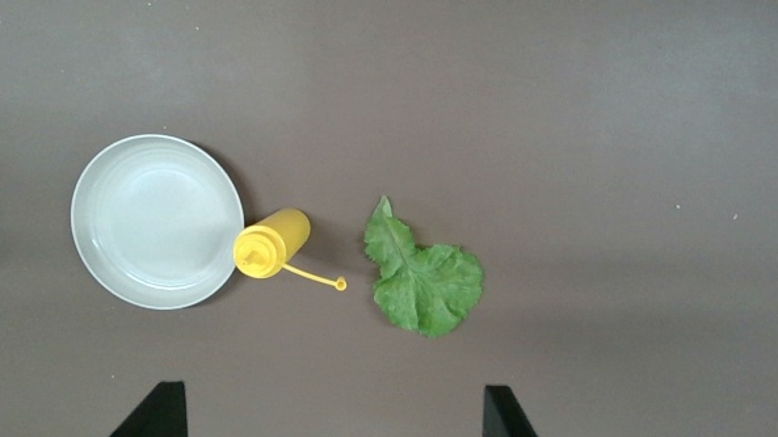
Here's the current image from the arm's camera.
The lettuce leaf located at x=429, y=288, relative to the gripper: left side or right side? right
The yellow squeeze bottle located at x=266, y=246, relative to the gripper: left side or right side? left
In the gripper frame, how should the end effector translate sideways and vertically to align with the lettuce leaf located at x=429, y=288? It's 7.8cm right and 7.3cm down.
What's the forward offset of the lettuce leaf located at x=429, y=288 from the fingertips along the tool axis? About 40.3cm along the axis.
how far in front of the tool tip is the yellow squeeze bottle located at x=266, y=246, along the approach Around 27.5cm to go.
